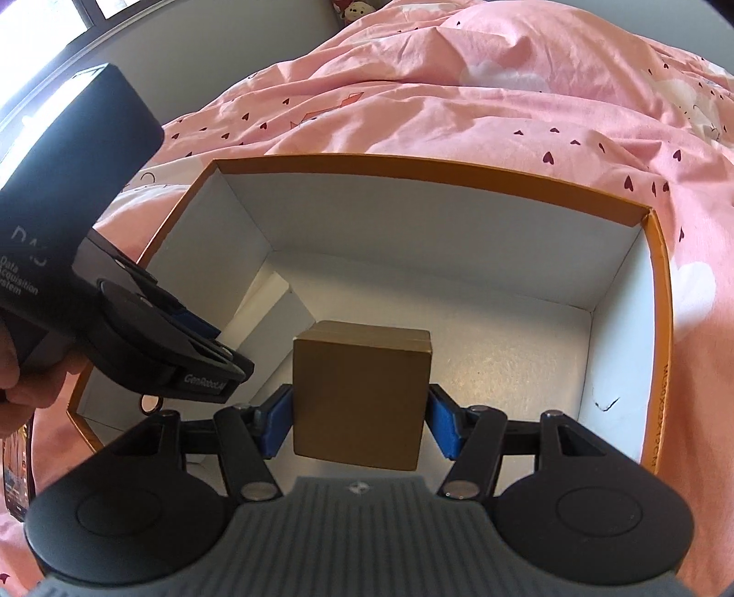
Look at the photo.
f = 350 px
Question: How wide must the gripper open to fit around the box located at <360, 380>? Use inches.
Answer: 2 in

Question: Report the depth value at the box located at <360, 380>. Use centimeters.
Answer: 13 cm

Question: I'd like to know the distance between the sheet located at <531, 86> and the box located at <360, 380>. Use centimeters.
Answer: 48 cm

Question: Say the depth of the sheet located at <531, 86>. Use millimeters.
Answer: 363 mm

